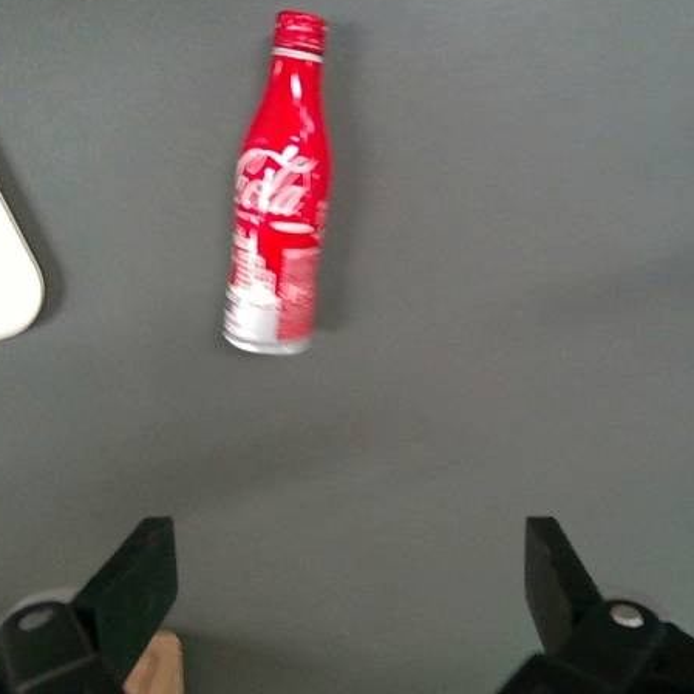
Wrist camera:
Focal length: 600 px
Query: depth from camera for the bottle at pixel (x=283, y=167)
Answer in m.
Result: around 0.315 m
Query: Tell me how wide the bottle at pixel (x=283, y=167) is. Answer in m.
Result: around 0.049 m
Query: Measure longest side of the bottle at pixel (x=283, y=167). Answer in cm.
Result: around 18.5 cm
